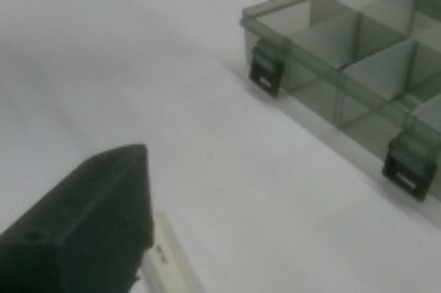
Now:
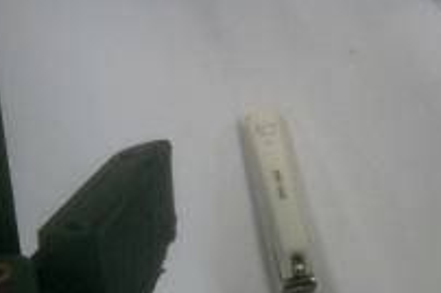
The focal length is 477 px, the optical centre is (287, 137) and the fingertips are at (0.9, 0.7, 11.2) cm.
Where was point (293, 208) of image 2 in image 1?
[174, 268]
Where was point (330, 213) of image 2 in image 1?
[210, 270]
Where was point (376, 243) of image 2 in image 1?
[251, 283]
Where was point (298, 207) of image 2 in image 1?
[178, 267]
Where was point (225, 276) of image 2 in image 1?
out of view
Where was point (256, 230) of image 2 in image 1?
out of view
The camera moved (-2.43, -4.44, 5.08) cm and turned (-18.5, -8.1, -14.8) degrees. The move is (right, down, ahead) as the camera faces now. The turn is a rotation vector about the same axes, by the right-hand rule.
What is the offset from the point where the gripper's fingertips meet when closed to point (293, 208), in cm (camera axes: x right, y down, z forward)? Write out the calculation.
Same point in image 1: (174, 268)
Lens distortion: small
With the camera's turn undone = (174, 268) rotated by (18.5, 8.1, 14.8) degrees = (237, 88)
Disparity in y = 88 − 208 = -120 px
Pixels from centre = 88 − 137 = -49 px
Depth = (focal length × move down − pixels from centre × move ahead) ÷ disparity = (477 × (-4.44) − (-49) × 5.08) ÷ (-120) = (-2117.88 − (-248.92)) ÷ (-120) = -1868.96 ÷ (-120) = 15.6 cm
Right of the camera = (x − centre x) × depth ÷ focal length = (293 − 287) × 15.6 ÷ 477 = 0.2 cm
Down from the camera = (y − centre y) × depth ÷ focal length = (208 − 137) × 15.6 ÷ 477 = 2.3 cm
From the fingertips = (right, down, depth) − fingertips = (0.2, 2.3, 15.6) − (0.9, 0.7, 11.2) = (-0.7, 1.6, 4.4) cm
Between the fingers? no
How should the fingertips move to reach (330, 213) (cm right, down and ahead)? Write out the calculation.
Same point in image 1: (210, 270)
Lens distortion: small
With the camera's turn undone = (210, 270) rotated by (18.5, 8.1, 14.8) degrees = (269, 99)
Disparity in y = 99 − 213 = -114 px
Pixels from centre = 99 − 137 = -38 px
Depth = (focal length × move down − pixels from centre × move ahead) ÷ disparity = (477 × (-4.44) − (-38) × 5.08) ÷ (-114) = (-2117.88 − (-193.04)) ÷ (-114) = -1924.84 ÷ (-114) = 16.9 cm
Right of the camera = (x − centre x) × depth ÷ focal length = (330 − 287) × 16.9 ÷ 477 = 1.5 cm
Down from the camera = (y − centre y) × depth ÷ focal length = (213 − 137) × 16.9 ÷ 477 = 2.7 cm
From the fingertips = (right, down, depth) − fingertips = (1.5, 2.7, 16.9) − (0.9, 0.7, 11.2) = (0.6, 2.0, 5.7) cm
Between the fingers? no
